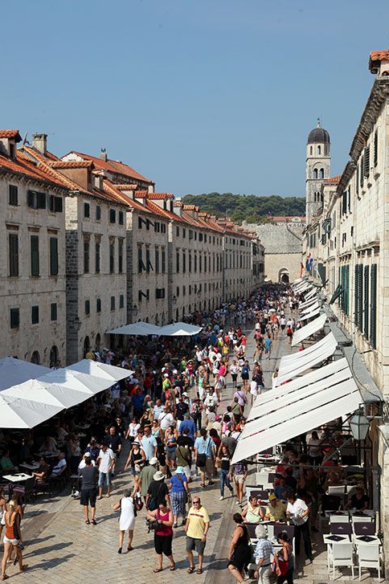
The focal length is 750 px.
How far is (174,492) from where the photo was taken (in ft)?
47.0

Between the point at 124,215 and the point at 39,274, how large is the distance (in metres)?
13.7

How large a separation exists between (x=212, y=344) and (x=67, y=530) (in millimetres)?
28596

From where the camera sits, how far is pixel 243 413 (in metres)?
25.5

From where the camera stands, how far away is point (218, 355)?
33493 mm

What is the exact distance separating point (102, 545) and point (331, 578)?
4.24 metres

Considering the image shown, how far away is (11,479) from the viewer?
15833mm

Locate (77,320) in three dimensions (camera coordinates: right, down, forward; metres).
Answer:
(-5.34, 1.32, 34.03)

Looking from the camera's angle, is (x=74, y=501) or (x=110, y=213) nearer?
(x=74, y=501)

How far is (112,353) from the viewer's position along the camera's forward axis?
3649cm

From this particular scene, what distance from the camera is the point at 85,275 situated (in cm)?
3557

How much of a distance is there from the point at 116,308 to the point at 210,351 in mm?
8485

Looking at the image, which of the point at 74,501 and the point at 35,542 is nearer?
the point at 35,542

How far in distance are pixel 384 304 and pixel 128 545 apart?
6.29 meters

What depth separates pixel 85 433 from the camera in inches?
849

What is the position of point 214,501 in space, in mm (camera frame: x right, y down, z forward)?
(455, 4657, 16527)

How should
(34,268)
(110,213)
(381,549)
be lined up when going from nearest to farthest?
(381,549) < (34,268) < (110,213)

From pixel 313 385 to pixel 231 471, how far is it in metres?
3.30

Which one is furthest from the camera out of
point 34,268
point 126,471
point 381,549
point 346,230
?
point 34,268

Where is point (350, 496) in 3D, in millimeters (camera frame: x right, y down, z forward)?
(3056, 4028, 14647)

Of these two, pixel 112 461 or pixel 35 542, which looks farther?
pixel 112 461

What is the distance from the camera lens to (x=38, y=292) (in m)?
30.2

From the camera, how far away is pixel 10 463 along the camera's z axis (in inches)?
664
